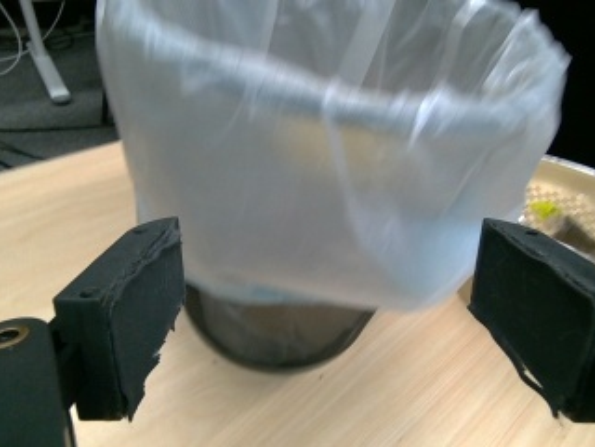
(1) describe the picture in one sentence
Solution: A dark bin lined with a translucent white plastic bag stands on a light wood surface, with two black gripper fingers on either side of it.
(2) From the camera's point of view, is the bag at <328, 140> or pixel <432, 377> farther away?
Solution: pixel <432, 377>
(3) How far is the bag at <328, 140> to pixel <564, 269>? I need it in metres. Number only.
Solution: 0.087
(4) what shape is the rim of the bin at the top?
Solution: The rim is round, seen at an angle so it looks like an oval.
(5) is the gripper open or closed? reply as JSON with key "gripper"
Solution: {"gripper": "open"}
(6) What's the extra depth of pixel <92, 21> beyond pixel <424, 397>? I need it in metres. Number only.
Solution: 1.670
